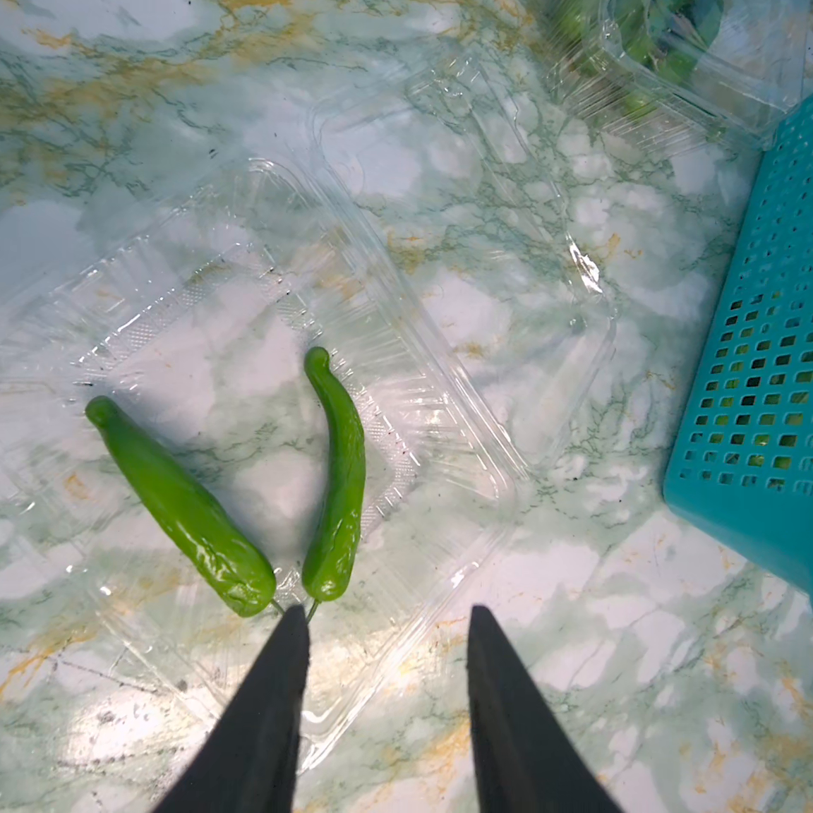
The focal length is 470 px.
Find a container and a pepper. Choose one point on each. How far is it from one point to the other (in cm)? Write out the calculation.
Container: at (423, 149), depth ≈ 24.1 cm
Pepper: at (197, 526), depth ≈ 18.2 cm
Gap across the image ≈ 18.5 cm
Depth gap = 24.1 - 18.2 = 5.9 cm
Distance = √(gap across the image² + depth gap²) = √(18.5² + 5.9²) = 19.4 cm
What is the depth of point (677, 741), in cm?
29.1
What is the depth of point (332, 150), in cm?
22.5
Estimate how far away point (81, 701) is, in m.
0.185
